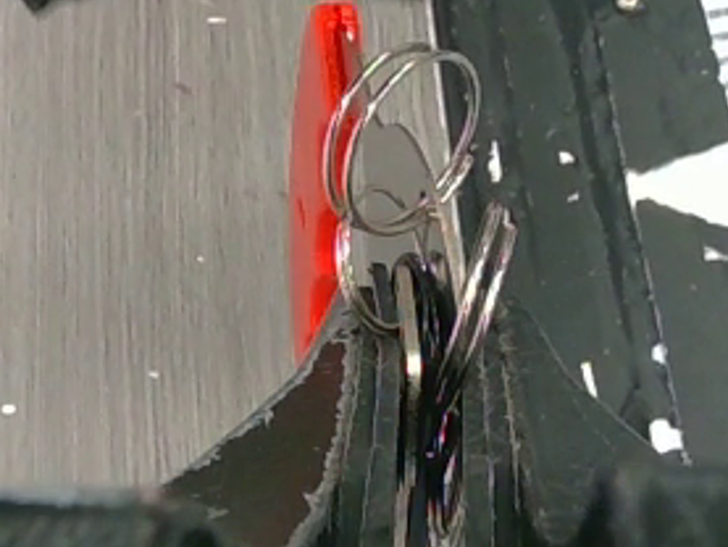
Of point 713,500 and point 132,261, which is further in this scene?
point 132,261

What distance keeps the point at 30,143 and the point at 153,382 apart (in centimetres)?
12.7

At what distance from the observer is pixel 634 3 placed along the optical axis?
1.350 ft

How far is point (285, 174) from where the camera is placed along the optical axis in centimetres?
43.3

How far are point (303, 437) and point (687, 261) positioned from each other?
0.32m

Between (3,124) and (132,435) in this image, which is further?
(3,124)

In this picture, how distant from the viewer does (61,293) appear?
443 mm

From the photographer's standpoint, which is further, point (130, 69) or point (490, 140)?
point (130, 69)

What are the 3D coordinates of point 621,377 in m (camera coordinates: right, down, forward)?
(0.095, 0.038, 0.377)

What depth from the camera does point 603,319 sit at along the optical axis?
15.13 inches

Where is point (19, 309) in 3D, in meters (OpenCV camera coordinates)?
(-0.142, 0.014, 0.445)

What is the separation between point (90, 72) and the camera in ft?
1.54

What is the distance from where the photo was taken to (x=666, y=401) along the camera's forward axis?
0.37m

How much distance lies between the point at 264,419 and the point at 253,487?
16 millimetres

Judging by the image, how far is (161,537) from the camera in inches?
1.33

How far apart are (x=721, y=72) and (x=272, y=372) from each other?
0.703 ft

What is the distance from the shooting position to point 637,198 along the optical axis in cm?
39.2

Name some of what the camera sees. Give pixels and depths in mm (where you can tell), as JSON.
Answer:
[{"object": "keys", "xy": [427, 377], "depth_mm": 115}, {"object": "keyring", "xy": [406, 140]}]
